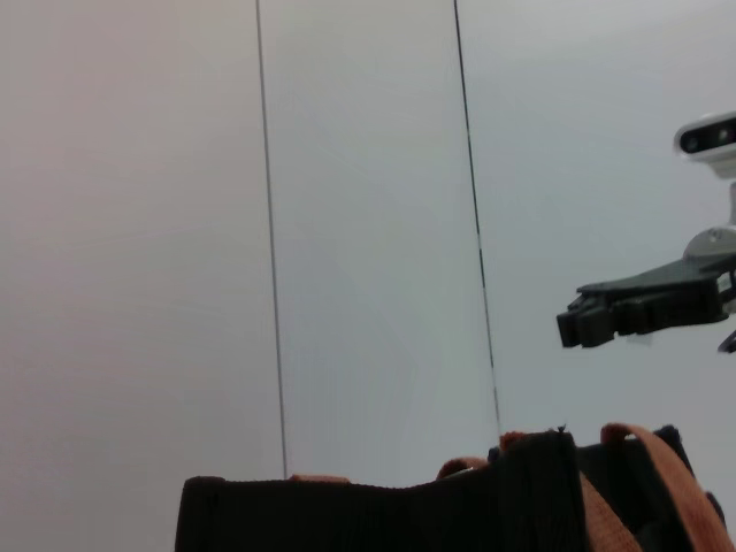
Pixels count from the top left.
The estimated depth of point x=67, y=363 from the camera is 53.6 centimetres.
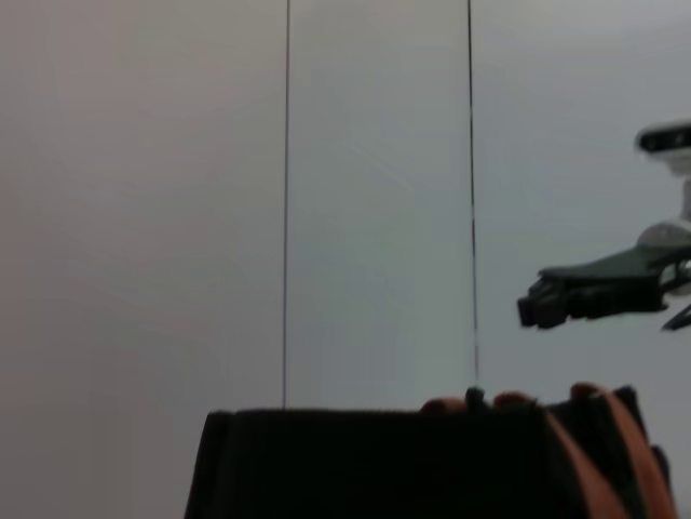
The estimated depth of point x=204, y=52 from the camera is 67.6 centimetres.
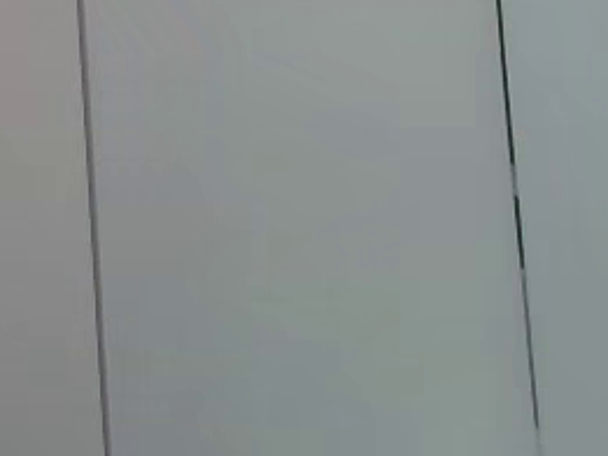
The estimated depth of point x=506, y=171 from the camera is 101.1 centimetres.
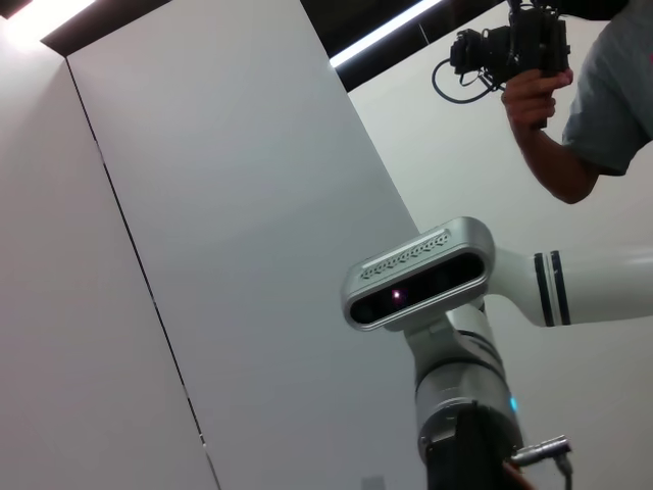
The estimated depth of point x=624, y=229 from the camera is 209.3 centimetres.
